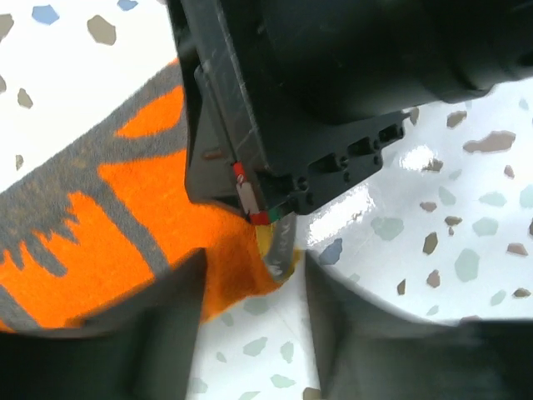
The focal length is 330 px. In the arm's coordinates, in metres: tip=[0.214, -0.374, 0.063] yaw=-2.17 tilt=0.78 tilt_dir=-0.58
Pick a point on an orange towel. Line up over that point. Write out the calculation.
Orange towel: at (102, 218)
Spot straight below the gripper: (257, 241)
Gap right in the picture ~ -0.088 m
Gap up in the picture ~ 0.012 m
Picture right, in the arm's axes = (cos(yaw), sin(yaw)) = (cos(-2.17), sin(-2.17)) = (-0.564, -0.826)
Picture up, in the arm's axes = (-sin(yaw), cos(yaw)) = (0.826, -0.564)
Move = gap right * picture right + gap up * picture up = -0.088 * (-0.564, -0.826) + 0.012 * (0.826, -0.564) = (0.060, 0.066) m
New position = tip + move = (0.214, -0.374) + (0.060, 0.066) = (0.274, -0.308) m
Length of the move = sqrt(0.060**2 + 0.066**2) = 0.089 m
Already lined up (within 0.02 m)? 0.089 >= 0.02, so no
